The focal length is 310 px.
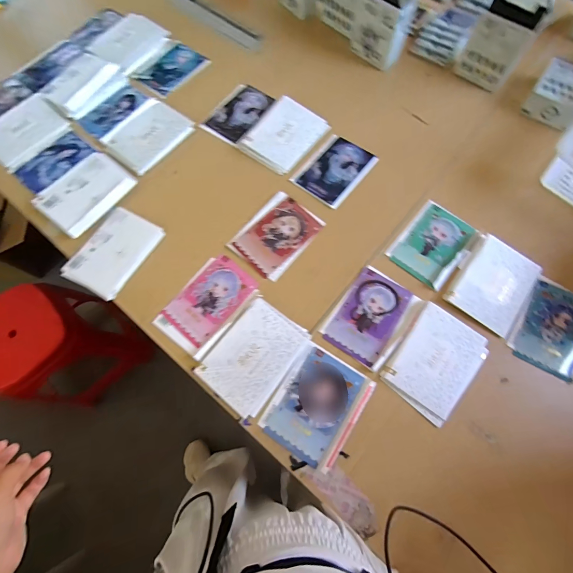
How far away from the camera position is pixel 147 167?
72.1 centimetres

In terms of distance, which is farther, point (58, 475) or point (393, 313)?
point (58, 475)

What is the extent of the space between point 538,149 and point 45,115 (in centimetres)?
119.7

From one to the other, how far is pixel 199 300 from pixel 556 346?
2.254ft

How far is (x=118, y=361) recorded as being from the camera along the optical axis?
129.6 cm

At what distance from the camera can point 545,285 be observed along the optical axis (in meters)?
0.625

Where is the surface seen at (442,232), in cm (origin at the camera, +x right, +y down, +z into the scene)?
(33.3, -11.5, 65.8)

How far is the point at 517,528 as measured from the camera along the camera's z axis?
510mm

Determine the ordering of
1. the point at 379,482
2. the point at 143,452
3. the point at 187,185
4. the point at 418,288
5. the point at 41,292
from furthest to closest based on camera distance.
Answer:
the point at 143,452, the point at 41,292, the point at 187,185, the point at 418,288, the point at 379,482

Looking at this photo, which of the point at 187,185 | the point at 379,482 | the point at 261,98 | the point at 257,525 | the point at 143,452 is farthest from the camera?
the point at 143,452

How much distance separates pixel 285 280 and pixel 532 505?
1.911 feet

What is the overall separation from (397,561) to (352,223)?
23.40 inches

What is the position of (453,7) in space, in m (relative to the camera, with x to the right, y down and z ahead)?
(0.497, -0.832, 0.917)

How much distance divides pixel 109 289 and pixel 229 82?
24.59 inches

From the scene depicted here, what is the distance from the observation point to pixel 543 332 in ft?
1.934

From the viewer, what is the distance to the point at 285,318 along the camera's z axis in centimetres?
58.9

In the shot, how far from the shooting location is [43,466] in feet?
1.154

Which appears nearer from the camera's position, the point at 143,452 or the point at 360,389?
the point at 360,389

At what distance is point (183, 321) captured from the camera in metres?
0.599

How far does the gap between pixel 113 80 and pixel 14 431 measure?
3.912 ft

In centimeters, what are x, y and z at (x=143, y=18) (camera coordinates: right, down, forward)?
(-41.0, -76.9, 88.3)

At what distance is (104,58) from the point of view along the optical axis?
838 millimetres

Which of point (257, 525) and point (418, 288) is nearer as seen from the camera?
point (257, 525)
